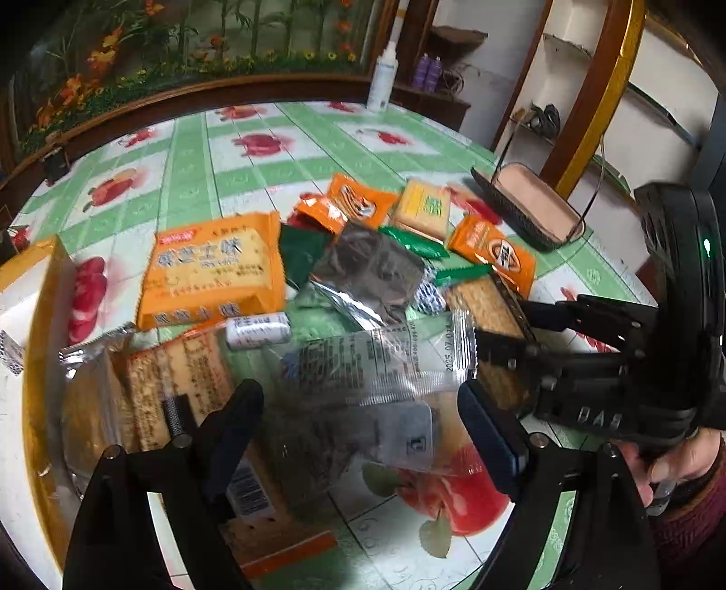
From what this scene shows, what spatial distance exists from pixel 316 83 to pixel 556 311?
51.89 inches

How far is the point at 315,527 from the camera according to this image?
96 mm

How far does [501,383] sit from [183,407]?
0.17 m

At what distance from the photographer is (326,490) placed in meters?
0.11

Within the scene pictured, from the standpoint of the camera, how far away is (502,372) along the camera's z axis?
0.15 metres

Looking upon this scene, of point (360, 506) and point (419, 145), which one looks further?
point (419, 145)

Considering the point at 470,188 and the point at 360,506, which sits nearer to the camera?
the point at 360,506

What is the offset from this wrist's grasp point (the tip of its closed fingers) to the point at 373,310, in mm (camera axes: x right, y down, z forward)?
(7, -32, 18)

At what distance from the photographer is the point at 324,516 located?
0.330 ft

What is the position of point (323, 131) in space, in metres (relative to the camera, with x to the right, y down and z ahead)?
(-0.057, -0.266, 0.365)

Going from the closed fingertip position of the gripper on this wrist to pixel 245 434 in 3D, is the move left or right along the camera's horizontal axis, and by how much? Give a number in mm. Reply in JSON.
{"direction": "left", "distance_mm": 40}

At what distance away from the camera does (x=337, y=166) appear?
29.2 cm

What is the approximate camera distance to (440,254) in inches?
8.27

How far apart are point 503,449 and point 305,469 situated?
0.08 meters

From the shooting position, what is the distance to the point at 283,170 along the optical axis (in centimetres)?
26.7

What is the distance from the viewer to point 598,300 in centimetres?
14.9

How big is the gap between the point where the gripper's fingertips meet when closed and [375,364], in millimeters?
21

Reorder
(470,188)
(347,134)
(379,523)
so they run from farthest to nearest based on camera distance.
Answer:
(347,134)
(470,188)
(379,523)

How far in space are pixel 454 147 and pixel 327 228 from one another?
14.29 inches

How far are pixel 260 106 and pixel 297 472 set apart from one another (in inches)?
23.01

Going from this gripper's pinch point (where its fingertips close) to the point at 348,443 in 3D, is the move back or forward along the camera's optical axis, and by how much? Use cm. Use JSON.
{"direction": "back", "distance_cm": 2.6}

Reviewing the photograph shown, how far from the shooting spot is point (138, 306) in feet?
0.41

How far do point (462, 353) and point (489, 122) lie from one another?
170.0cm

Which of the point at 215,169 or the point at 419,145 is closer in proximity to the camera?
the point at 215,169

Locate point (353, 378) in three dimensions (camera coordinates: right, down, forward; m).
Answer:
(-0.003, 0.030, 0.112)

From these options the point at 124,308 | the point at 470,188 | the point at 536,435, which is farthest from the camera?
the point at 470,188

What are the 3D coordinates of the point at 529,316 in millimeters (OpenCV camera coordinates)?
(121, 8, 173)
